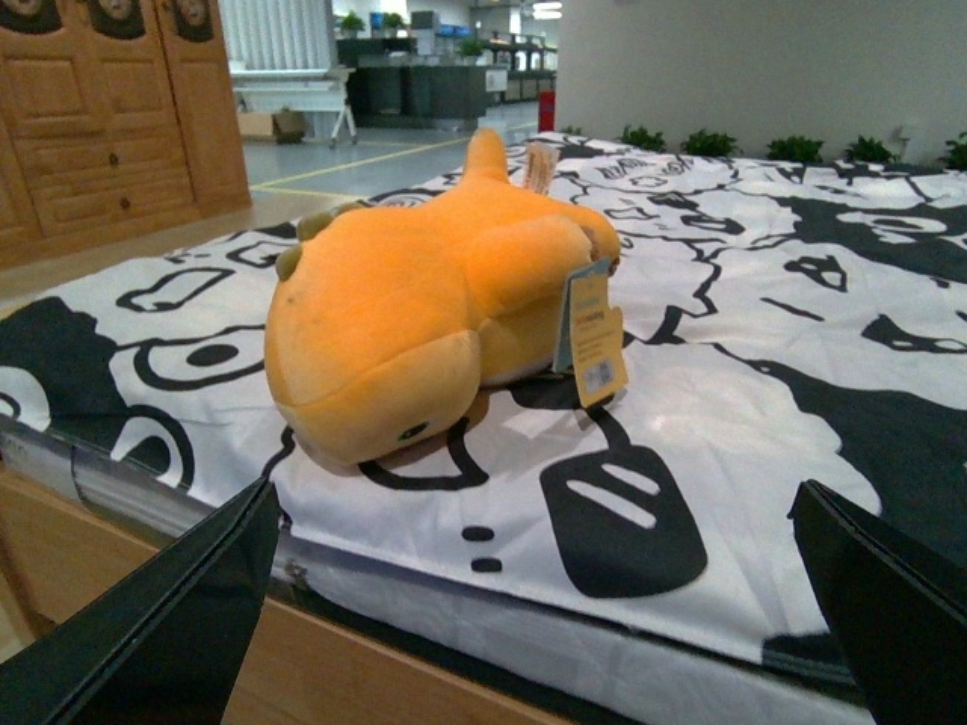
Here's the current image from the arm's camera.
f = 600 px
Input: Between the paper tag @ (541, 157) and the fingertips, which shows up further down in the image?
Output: the fingertips
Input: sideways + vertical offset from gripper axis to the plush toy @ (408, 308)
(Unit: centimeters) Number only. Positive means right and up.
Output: -4.5, -5.1
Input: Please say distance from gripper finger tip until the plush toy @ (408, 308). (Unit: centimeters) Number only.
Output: 20.4
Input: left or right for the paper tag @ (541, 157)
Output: right
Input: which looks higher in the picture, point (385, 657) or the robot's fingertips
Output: the robot's fingertips
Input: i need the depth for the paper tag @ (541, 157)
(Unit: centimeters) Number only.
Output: 41.1
